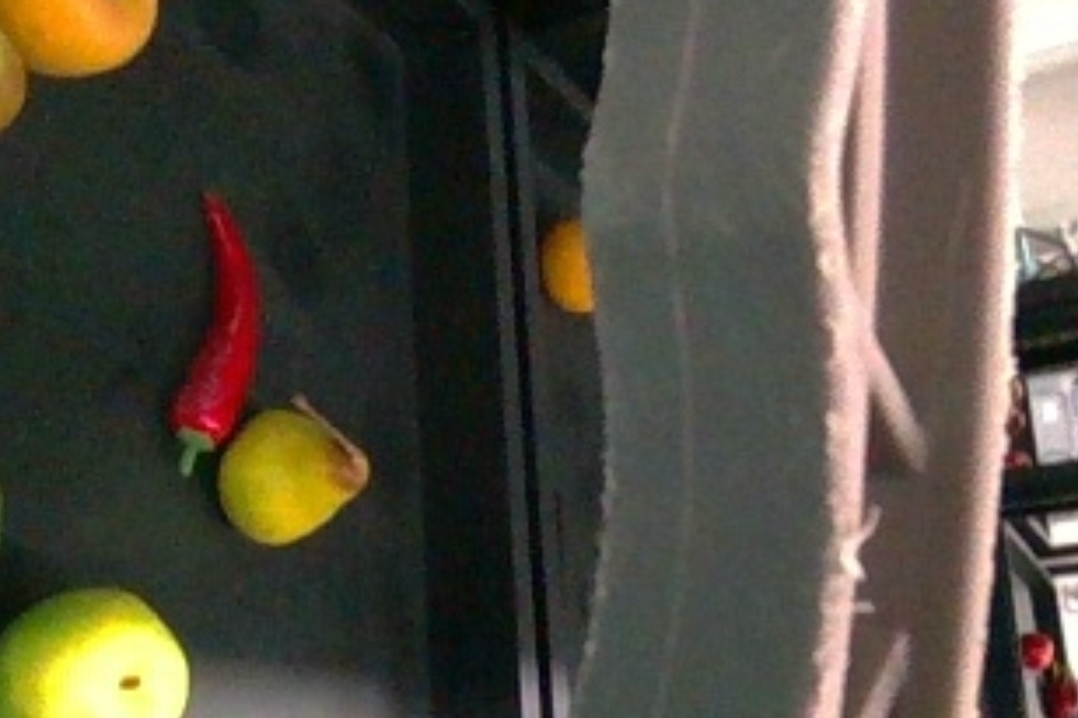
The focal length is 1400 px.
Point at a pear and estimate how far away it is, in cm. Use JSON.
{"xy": [295, 474], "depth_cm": 73.5}
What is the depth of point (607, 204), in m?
0.066
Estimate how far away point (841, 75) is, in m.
0.061
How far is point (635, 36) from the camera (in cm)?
6.6
